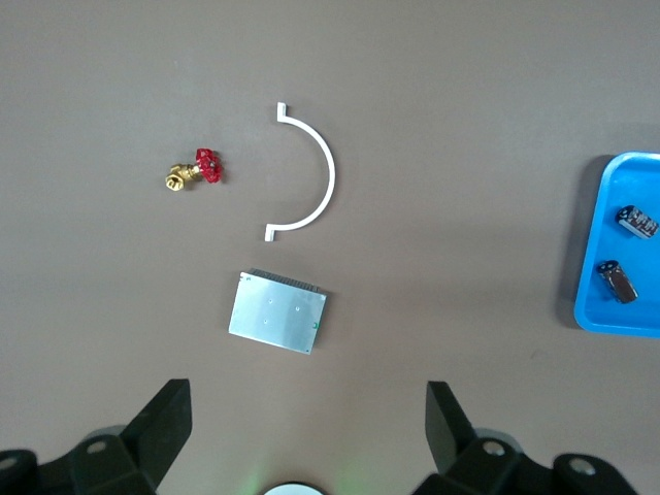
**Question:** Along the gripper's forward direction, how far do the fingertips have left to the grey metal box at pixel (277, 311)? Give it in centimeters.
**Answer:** Estimated 42.7 cm.

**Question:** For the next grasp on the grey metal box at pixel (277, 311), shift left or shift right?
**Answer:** Left, judging by the image.

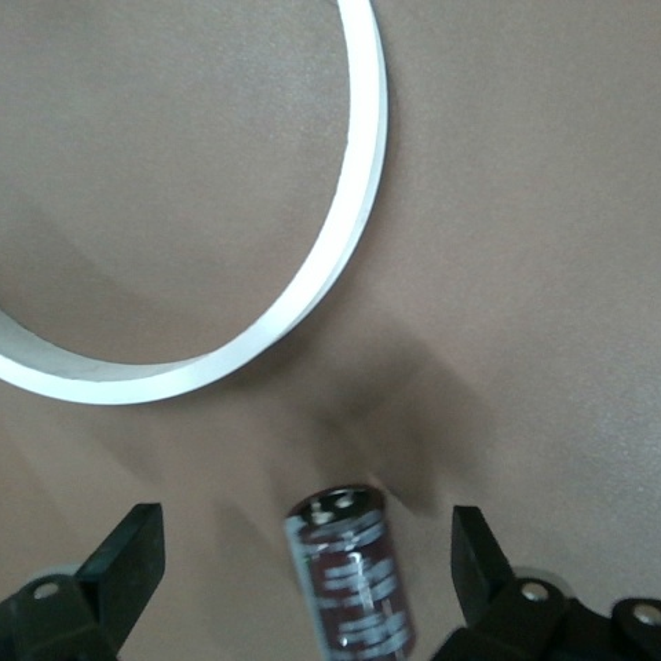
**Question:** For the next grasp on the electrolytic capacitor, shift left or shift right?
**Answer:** Right, judging by the image.

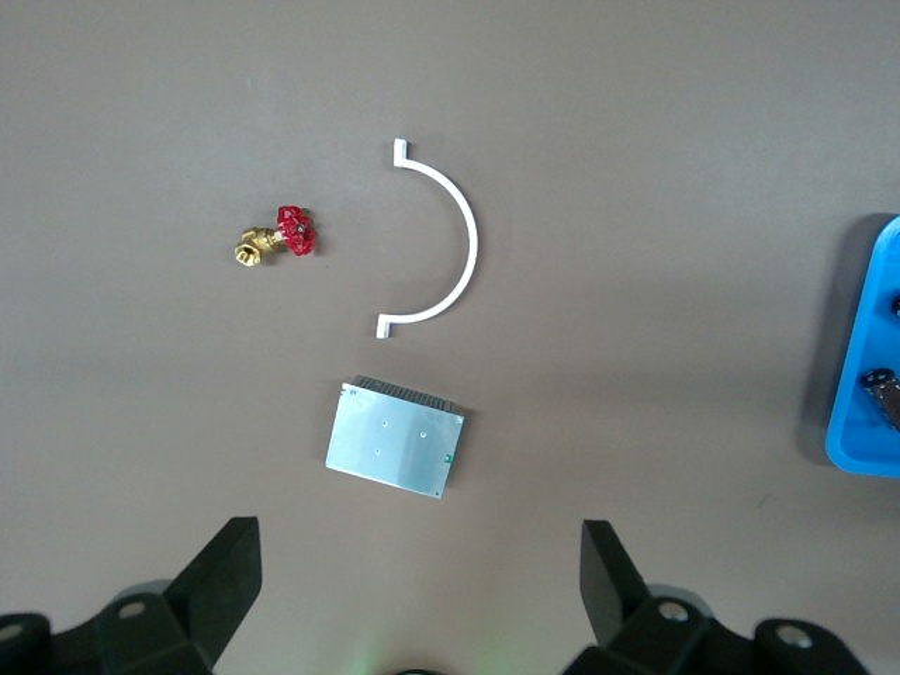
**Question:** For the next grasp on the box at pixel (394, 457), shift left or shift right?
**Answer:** Left, judging by the image.

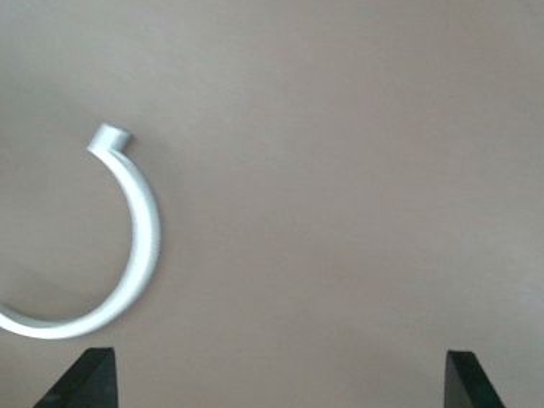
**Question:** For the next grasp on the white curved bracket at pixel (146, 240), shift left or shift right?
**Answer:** Left, judging by the image.

